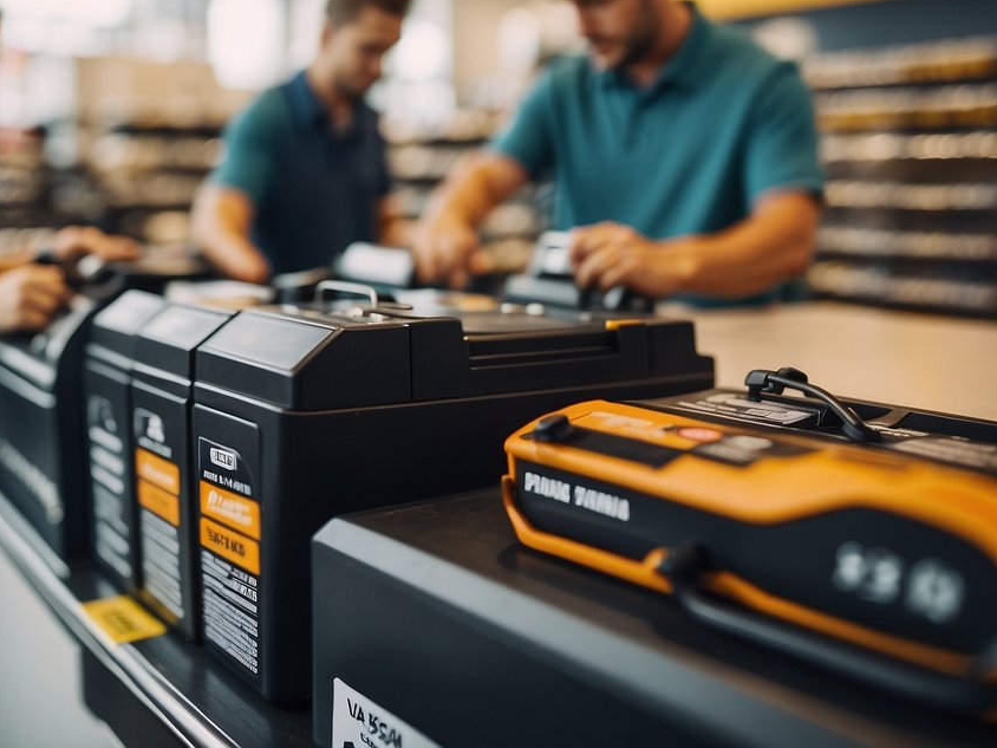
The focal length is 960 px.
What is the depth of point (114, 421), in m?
1.077
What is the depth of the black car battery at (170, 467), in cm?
93.0
